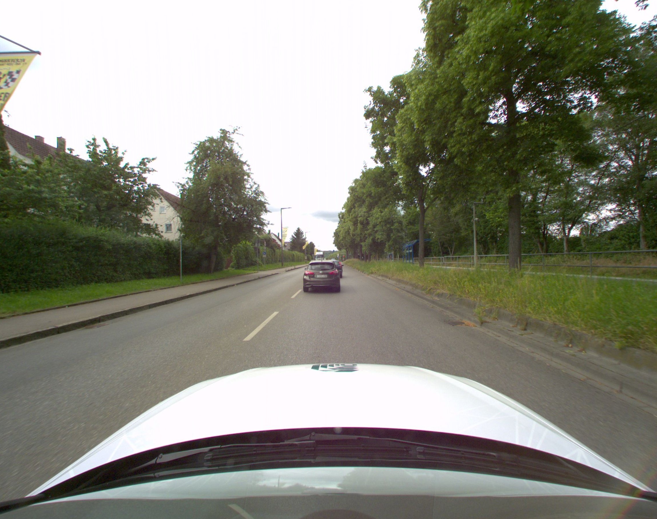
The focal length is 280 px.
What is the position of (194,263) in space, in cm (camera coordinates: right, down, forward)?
(-1225, 33, 2560)

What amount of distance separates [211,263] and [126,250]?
846cm

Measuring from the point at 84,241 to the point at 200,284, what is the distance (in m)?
6.16

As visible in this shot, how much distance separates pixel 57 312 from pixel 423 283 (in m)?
12.8

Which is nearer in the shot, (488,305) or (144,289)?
(488,305)

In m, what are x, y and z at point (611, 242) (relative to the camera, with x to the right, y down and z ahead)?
(21.38, -1.26, 20.85)

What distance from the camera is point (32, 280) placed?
11.9 m

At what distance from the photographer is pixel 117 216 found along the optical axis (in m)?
18.9

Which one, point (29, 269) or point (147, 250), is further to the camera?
point (147, 250)

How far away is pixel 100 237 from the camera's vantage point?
1486cm

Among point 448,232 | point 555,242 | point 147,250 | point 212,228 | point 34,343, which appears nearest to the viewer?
point 34,343

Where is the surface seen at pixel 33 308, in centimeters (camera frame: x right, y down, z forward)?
(-909, 150, 869)

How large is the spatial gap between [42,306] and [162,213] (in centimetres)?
3717

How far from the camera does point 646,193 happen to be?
17.7 m

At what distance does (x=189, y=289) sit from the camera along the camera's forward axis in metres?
15.1

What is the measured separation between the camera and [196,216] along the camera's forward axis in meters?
24.8

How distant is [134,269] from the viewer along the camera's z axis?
711 inches

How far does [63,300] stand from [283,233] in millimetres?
42487

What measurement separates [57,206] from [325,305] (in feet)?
40.1

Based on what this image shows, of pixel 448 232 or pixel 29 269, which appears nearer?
pixel 29 269

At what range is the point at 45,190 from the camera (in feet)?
36.5

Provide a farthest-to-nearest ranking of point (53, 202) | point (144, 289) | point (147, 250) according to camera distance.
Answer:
point (147, 250)
point (144, 289)
point (53, 202)

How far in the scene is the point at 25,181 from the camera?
1170cm
